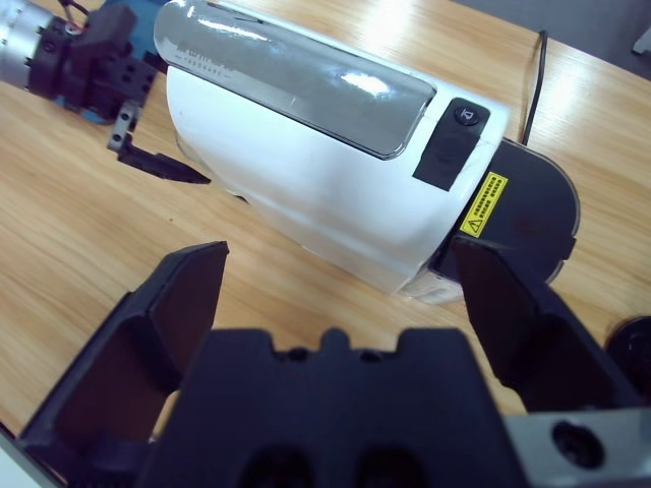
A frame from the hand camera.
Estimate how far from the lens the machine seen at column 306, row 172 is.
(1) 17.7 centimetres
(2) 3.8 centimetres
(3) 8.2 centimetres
(1) 17.7 centimetres

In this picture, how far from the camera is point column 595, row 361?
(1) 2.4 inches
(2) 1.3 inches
(1) 2.4 inches

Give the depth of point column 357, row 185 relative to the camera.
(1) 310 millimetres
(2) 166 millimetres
(2) 166 millimetres

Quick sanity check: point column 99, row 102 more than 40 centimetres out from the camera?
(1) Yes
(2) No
(2) No

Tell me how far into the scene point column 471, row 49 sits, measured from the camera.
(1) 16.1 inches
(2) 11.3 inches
(1) 16.1 inches

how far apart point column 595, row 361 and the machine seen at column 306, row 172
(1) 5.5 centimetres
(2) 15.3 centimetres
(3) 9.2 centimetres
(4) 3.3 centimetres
(2) 15.3 centimetres

